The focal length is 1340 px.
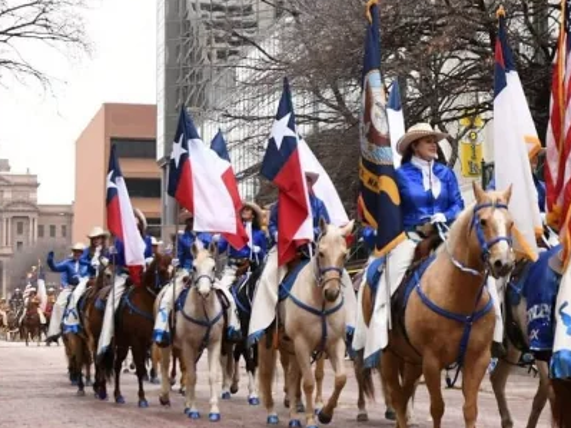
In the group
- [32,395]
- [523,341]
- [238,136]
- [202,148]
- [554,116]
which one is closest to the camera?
[554,116]

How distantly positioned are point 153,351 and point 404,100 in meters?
12.2

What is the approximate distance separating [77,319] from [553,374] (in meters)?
15.1

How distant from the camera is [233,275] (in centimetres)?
1916

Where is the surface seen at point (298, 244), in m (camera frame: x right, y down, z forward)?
(0.14, 0.34, 15.04)

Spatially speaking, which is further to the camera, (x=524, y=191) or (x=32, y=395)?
(x=32, y=395)

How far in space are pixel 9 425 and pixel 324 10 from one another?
55.1 ft

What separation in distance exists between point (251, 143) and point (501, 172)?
110 feet

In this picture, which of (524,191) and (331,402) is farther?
(331,402)

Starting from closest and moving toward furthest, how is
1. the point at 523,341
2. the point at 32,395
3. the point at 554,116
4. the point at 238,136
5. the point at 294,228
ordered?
the point at 554,116, the point at 523,341, the point at 294,228, the point at 32,395, the point at 238,136

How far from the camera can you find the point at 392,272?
12103mm

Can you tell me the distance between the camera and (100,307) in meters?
20.6

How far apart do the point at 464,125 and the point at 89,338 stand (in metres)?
17.1

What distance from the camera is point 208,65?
4460 centimetres

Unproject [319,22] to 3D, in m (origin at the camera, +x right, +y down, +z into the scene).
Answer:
(0.80, -4.45, 31.25)

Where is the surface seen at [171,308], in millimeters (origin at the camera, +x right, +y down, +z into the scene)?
(-1530, 1266, 18144)

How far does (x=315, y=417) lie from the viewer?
594 inches

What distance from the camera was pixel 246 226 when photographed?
1899 centimetres

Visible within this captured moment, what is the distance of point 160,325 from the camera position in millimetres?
18231

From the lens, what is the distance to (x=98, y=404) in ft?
66.8

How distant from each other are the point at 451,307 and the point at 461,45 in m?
16.5

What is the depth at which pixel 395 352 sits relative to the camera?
1205 cm

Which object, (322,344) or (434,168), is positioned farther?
(322,344)
